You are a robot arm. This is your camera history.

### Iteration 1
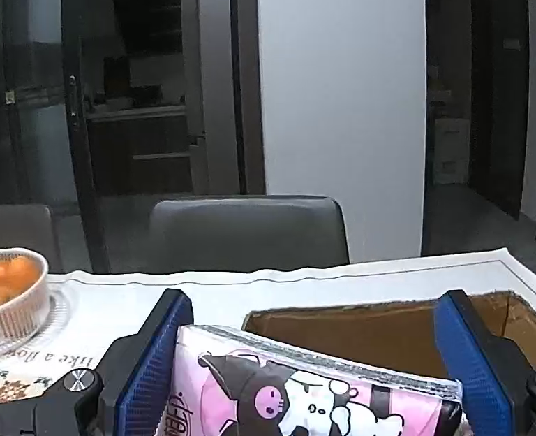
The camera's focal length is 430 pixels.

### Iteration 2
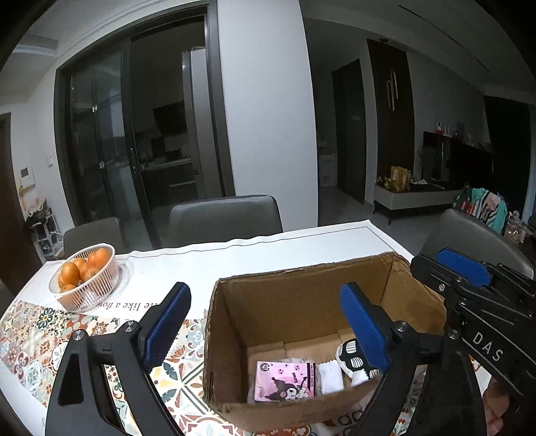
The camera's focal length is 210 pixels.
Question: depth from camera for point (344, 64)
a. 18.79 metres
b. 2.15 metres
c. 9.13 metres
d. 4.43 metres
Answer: b. 2.15 metres

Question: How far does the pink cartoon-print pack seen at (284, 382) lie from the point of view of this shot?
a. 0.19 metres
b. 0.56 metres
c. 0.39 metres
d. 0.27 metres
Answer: a. 0.19 metres

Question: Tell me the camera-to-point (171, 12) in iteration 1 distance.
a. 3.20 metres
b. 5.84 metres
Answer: a. 3.20 metres

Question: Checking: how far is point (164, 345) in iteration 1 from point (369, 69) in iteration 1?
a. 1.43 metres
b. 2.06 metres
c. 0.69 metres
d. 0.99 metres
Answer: a. 1.43 metres

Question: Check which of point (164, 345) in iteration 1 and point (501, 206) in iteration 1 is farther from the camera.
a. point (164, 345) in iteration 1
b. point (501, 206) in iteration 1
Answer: b. point (501, 206) in iteration 1

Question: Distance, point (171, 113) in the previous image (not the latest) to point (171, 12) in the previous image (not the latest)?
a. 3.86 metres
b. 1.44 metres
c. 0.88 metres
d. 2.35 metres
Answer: c. 0.88 metres

